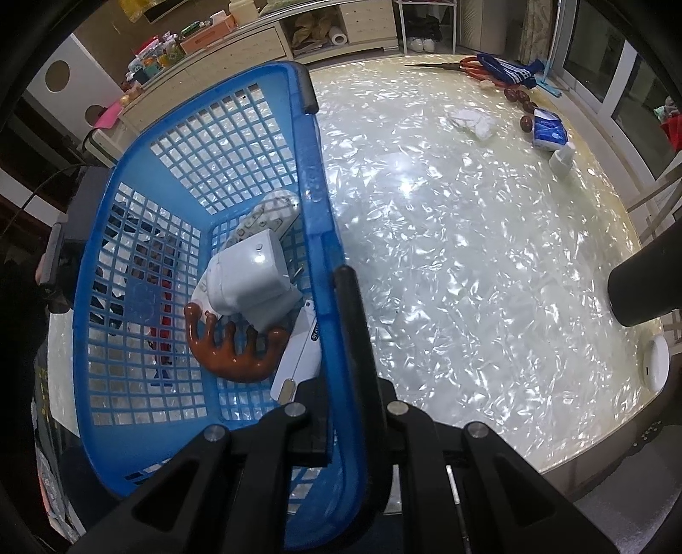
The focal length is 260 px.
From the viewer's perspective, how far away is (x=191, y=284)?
22.2 cm

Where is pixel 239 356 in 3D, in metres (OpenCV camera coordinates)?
(-0.083, 0.053, 0.193)

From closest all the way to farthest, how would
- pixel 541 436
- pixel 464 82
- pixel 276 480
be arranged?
pixel 276 480 → pixel 541 436 → pixel 464 82

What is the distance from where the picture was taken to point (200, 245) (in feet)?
0.796

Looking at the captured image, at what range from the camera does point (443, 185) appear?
0.769 feet

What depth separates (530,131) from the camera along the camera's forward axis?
0.748 feet

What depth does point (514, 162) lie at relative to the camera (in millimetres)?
228

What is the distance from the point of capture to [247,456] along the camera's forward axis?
54 millimetres

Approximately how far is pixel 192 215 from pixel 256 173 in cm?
7.8

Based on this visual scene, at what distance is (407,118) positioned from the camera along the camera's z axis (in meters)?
0.268

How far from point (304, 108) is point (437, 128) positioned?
228 mm

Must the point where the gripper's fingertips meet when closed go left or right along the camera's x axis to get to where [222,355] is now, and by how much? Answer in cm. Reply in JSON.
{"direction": "left", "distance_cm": 9.9}

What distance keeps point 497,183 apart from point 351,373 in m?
0.265

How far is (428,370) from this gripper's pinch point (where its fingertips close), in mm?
97

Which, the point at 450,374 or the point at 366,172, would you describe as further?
the point at 366,172

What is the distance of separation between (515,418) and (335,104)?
42.0 centimetres

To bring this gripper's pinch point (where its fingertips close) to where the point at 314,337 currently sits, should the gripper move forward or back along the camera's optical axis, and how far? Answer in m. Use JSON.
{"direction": "forward", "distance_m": 0.059}

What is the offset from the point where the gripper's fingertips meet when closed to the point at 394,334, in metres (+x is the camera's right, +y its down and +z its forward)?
(0.040, -0.001, 0.078)

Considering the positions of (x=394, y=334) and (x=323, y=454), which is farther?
(x=394, y=334)

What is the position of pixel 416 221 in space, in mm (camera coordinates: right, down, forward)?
(68, -64, 229)

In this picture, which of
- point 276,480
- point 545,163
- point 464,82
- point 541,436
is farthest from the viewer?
point 464,82

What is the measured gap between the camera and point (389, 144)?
259mm

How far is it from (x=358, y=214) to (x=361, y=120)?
0.478 feet

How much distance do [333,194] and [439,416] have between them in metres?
0.228

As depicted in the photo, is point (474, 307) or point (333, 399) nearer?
point (333, 399)

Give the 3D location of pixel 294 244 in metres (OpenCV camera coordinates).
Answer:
(-0.044, -0.041, 0.230)

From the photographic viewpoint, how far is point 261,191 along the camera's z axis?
0.246m
